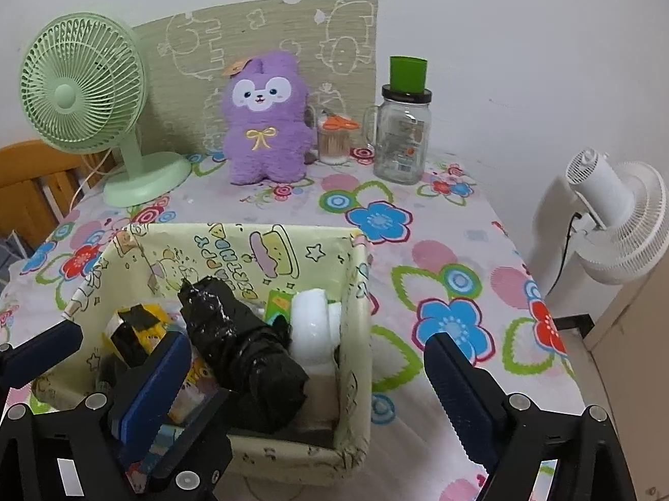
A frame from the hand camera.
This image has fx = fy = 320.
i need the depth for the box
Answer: The box sits about 248 mm away.
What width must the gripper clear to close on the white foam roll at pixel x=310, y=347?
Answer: About 25 mm across.
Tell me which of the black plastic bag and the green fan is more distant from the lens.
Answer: The green fan is more distant.
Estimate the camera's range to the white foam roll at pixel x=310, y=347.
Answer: 186 mm, roughly.
